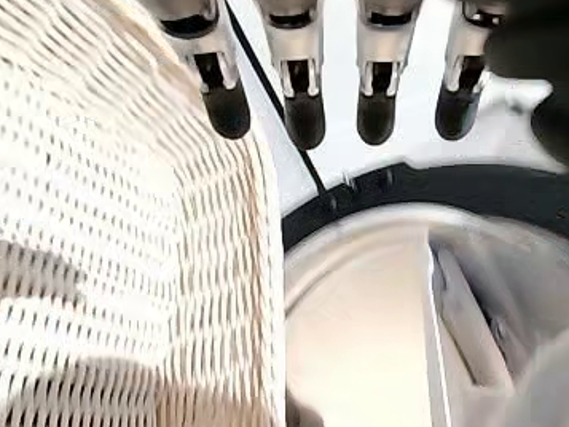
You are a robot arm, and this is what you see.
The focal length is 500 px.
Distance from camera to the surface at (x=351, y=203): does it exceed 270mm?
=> yes
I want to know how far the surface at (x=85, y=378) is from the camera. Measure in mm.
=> 229mm
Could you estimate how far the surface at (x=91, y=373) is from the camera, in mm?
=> 233mm
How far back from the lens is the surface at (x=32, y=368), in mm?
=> 211mm
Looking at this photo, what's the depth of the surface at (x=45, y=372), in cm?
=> 21.5cm
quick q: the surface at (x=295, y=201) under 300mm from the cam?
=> no
